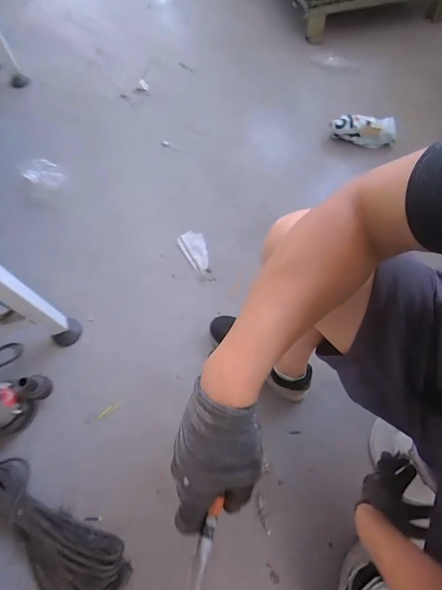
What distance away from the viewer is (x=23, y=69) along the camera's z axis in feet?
3.947

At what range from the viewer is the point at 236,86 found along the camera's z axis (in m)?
1.637

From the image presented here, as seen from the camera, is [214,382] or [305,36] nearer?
[214,382]

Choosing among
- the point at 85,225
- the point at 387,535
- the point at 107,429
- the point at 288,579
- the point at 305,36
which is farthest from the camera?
the point at 305,36

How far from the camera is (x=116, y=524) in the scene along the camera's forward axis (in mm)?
683

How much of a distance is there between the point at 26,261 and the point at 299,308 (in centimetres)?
89.8

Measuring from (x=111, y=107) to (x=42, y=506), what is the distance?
1.248m

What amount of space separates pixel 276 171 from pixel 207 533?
103.2cm

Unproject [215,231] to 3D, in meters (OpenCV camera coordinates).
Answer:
(-0.019, -0.232, 1.158)

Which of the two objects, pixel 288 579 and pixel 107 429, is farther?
pixel 107 429

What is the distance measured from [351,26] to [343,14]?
61 mm

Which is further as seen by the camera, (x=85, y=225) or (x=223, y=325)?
(x=85, y=225)

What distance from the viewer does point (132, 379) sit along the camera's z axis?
0.844 meters

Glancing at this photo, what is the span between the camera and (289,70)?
149.5 cm

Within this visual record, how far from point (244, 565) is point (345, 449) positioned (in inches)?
12.96

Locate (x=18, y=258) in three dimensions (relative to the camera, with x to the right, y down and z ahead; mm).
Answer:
(-583, -105, 911)

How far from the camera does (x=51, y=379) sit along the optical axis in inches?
31.67

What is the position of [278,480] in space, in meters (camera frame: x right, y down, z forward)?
(0.131, 0.419, 0.719)

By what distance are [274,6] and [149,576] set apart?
196.8 centimetres

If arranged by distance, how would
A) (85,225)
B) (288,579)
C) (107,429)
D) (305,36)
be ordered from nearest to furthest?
(288,579) → (107,429) → (85,225) → (305,36)

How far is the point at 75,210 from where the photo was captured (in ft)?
3.517

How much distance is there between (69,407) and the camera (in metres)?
0.788

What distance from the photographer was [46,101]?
1161mm
